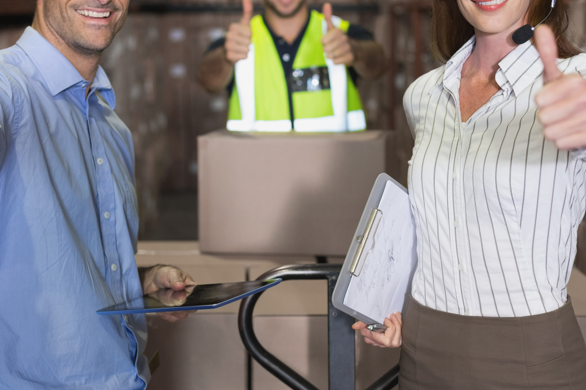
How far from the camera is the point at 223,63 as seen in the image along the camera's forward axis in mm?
3141

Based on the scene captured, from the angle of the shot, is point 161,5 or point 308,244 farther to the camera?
point 161,5

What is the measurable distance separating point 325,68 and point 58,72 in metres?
1.87

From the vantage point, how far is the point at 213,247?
2.48 m

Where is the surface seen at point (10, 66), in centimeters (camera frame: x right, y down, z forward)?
(-50, -23, 140)

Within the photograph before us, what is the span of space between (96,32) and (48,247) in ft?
1.37

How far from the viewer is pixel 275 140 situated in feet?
7.79

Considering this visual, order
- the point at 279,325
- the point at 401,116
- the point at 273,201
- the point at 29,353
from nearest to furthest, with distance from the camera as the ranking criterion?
the point at 29,353 < the point at 279,325 < the point at 273,201 < the point at 401,116

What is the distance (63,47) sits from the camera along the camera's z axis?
151cm

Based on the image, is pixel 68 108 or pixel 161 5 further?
pixel 161 5

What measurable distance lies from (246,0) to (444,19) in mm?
1228

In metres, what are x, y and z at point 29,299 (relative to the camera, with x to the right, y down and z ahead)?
(-0.44, 0.18, 1.36)

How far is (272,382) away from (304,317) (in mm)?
191

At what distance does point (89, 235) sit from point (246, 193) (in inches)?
38.6

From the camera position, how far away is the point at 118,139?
1683mm

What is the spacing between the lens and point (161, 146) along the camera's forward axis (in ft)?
22.0

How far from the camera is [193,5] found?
6.81m

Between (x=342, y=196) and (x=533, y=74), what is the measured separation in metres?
1.04

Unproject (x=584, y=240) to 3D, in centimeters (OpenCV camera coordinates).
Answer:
(114, 18, 314)

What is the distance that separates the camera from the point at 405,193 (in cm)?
157

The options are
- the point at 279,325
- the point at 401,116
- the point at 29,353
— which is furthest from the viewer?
the point at 401,116

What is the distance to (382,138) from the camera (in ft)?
7.76
